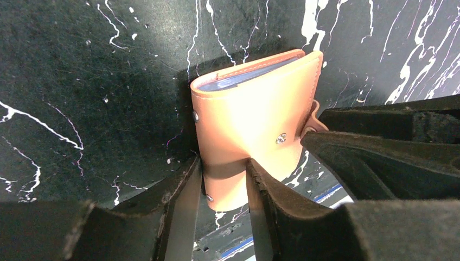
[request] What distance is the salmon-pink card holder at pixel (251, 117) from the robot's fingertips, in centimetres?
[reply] 4.0 cm
